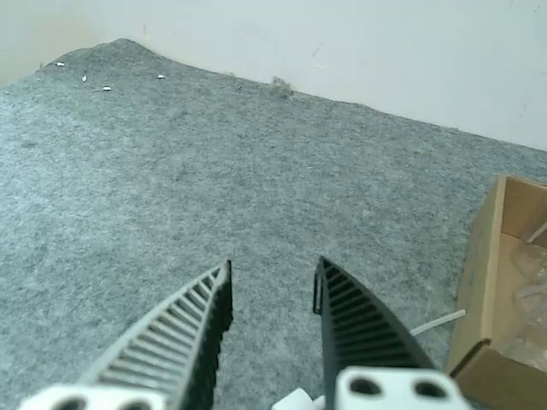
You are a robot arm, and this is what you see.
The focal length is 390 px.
Depth-wise, the box near <505, 282> exceeds the spot at <167, 348> by 199 mm.
Depth-wise, the spot at <355, 20> exceeds the spot at <520, 31> by 57 mm.
Depth-wise, the spot at <474, 15> exceeds the spot at <193, 338> by 287 mm.
